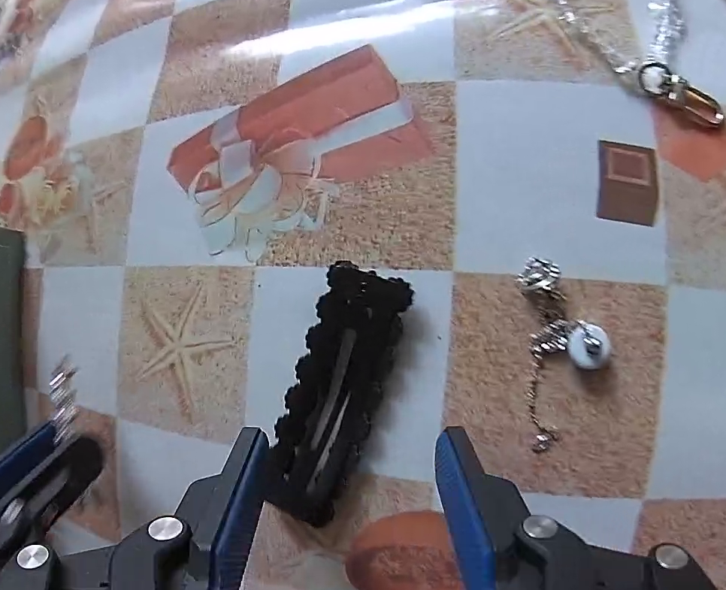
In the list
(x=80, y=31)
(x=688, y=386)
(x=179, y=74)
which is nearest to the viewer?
(x=688, y=386)

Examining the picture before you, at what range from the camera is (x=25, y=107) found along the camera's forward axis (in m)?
0.222

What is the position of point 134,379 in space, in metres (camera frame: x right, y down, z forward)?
(-0.092, 0.033, 0.169)

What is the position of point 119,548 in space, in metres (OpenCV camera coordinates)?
(-0.043, 0.044, 0.064)

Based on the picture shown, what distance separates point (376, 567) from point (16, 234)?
239 mm

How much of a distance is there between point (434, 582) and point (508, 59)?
172 millimetres

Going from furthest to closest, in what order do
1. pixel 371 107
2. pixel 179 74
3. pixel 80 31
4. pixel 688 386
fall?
pixel 80 31 > pixel 179 74 > pixel 371 107 > pixel 688 386

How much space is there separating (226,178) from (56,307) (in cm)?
11.2

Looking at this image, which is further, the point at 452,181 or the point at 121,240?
the point at 121,240

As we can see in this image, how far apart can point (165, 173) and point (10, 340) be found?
0.129 meters

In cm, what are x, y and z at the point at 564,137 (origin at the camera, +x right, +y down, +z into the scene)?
(6.2, -4.9, 12.8)

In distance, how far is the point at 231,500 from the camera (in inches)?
3.28

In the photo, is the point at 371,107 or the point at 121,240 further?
the point at 121,240

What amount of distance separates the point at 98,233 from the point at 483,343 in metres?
0.168

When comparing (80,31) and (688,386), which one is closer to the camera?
(688,386)

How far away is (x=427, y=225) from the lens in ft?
0.455

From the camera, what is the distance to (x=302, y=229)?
0.496ft

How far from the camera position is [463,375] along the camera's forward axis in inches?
5.17

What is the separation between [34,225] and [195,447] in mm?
156

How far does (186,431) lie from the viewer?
0.159 m

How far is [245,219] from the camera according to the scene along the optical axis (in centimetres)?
15.9

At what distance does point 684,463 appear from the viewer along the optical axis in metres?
0.108

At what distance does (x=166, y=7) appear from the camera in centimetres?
18.6
